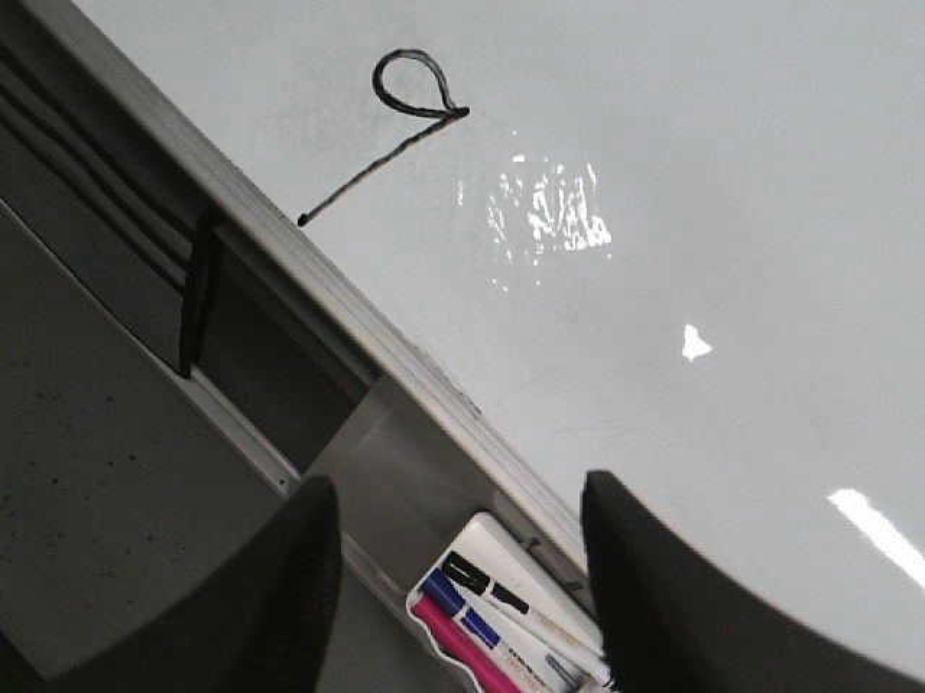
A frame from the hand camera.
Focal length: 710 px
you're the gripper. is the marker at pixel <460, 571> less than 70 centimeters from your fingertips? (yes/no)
Yes
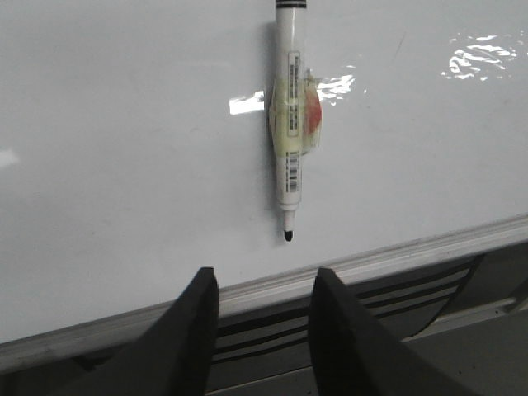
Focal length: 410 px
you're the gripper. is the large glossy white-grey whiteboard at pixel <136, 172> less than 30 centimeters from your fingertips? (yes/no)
Yes
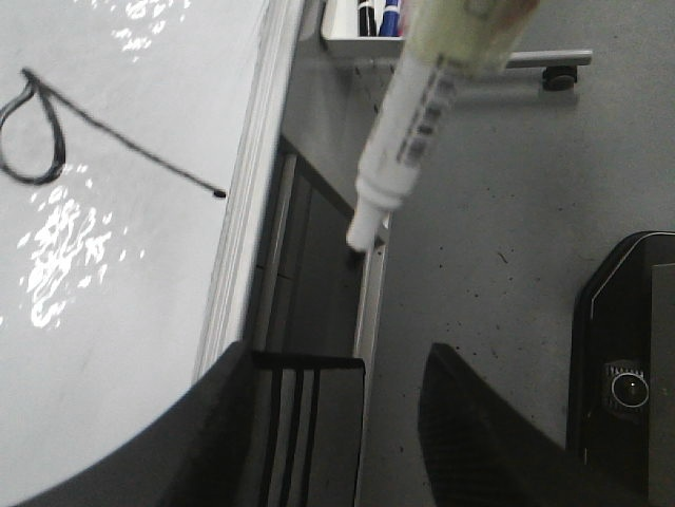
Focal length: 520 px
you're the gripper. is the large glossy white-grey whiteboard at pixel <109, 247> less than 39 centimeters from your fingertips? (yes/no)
Yes
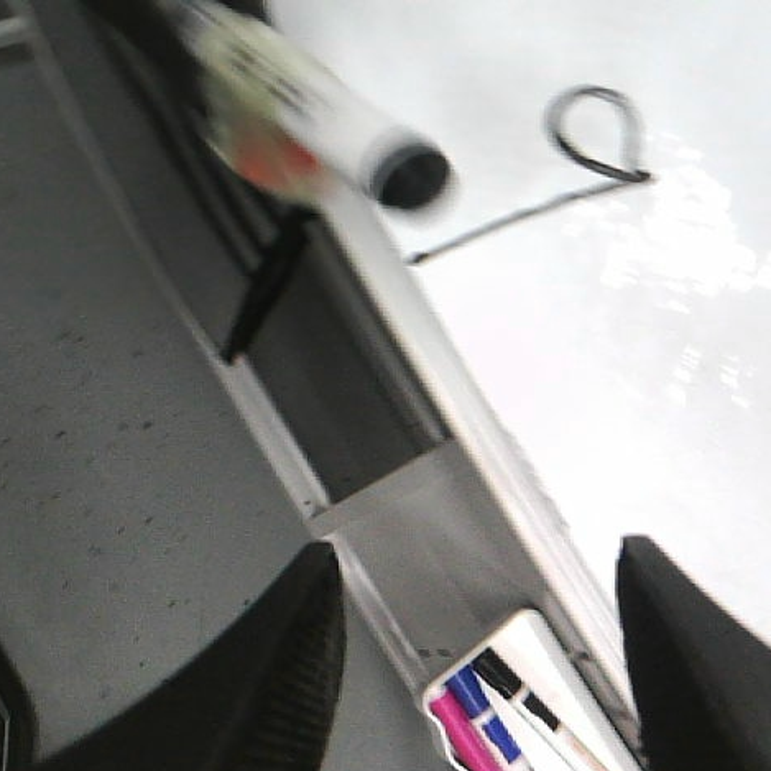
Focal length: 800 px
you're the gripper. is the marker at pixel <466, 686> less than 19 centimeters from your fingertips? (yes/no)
No
